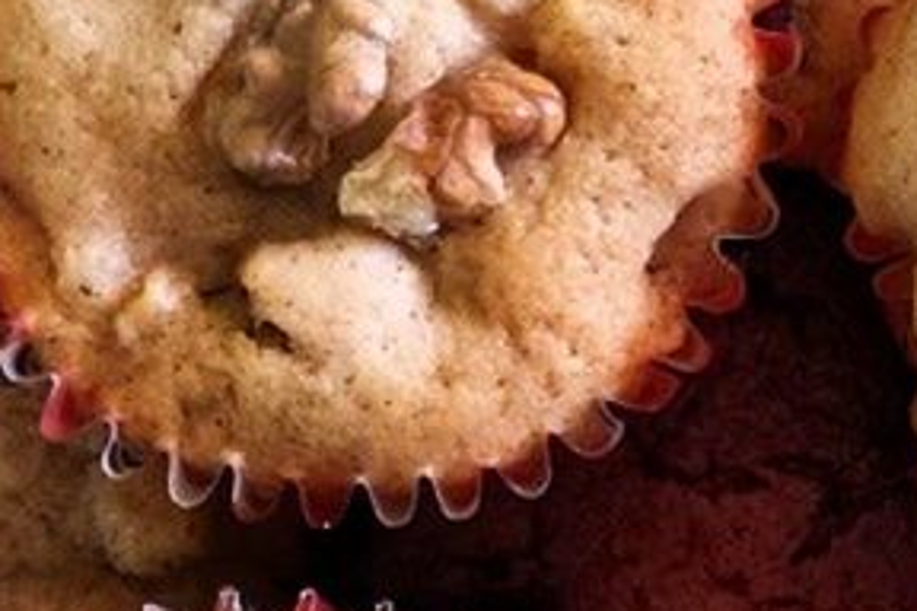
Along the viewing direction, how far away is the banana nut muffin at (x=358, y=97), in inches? It's 12.0 inches away.
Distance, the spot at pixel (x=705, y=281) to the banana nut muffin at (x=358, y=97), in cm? They're about 3.3 centimetres apart.
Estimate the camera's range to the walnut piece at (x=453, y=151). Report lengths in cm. Approximately 30.5 centimetres.
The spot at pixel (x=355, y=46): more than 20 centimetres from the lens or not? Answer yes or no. yes
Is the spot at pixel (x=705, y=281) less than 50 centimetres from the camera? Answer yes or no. yes
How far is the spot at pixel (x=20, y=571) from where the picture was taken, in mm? 342 millimetres.
